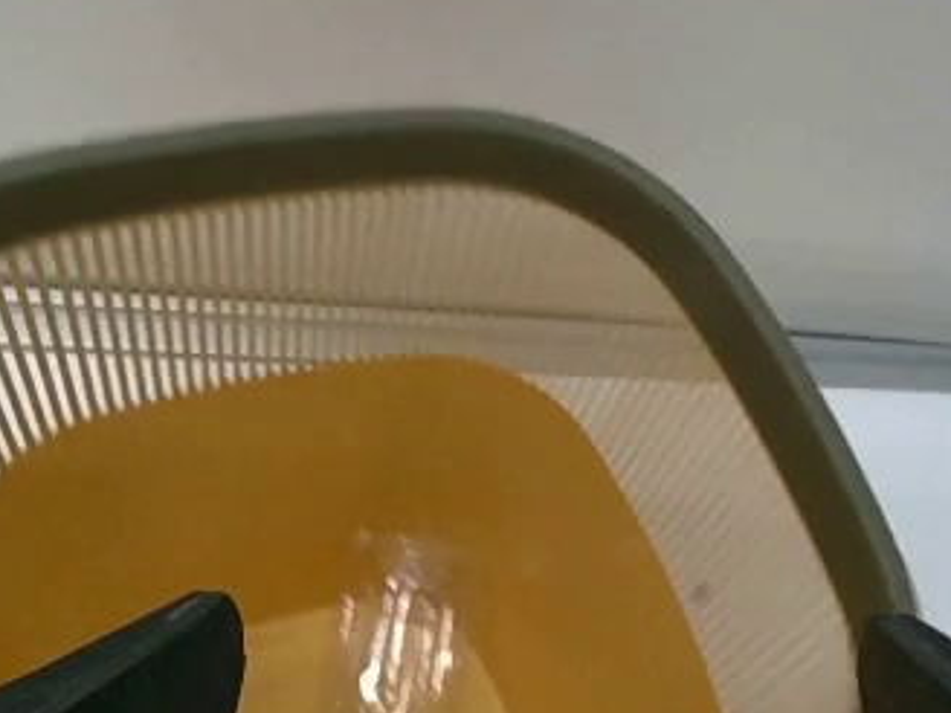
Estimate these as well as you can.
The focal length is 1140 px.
**Tell me the distance from the camera to the bin at (x=743, y=363). [centimeters] No need to be exact. Spell it out.**
thirty-four centimetres

**Which way should the end effector shift to line up with the bin at (x=743, y=363), left or right?**
right

